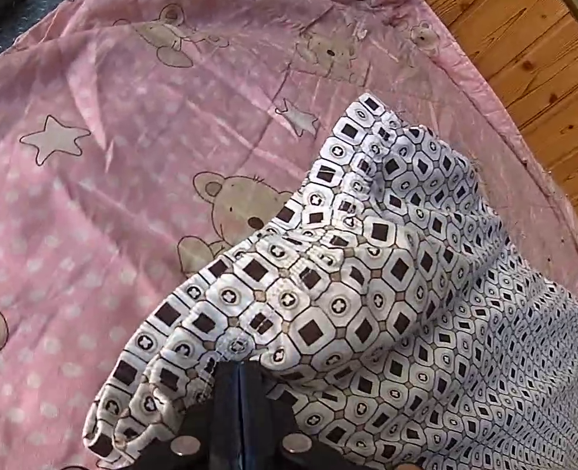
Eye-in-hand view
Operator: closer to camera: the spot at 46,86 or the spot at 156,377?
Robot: The spot at 156,377.
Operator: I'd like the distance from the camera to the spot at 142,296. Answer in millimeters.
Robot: 112 mm.
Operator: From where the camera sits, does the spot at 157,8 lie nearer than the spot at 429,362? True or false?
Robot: False.
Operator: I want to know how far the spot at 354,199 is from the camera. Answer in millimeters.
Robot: 151 mm.
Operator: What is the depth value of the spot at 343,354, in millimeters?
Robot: 116 mm.
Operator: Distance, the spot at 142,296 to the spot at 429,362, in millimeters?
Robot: 117 mm.
